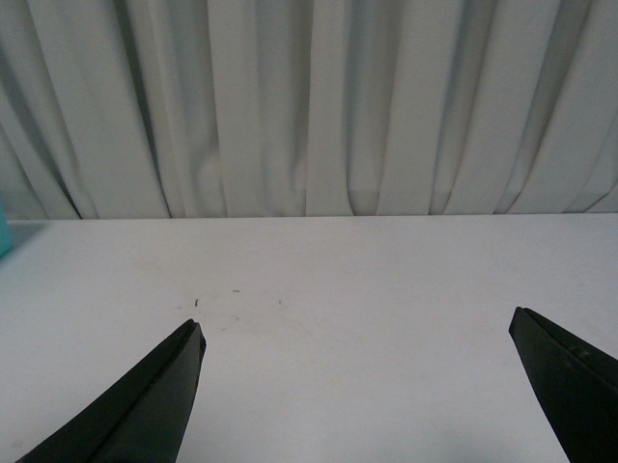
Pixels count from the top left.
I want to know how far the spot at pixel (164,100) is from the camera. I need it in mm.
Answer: about 540mm
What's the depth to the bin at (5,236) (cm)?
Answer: about 59.7cm
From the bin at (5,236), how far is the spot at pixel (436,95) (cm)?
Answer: about 68.7cm
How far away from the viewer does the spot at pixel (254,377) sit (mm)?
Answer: about 401mm
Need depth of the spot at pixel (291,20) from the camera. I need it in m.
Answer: about 0.497m
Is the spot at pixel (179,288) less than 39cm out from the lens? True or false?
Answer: false
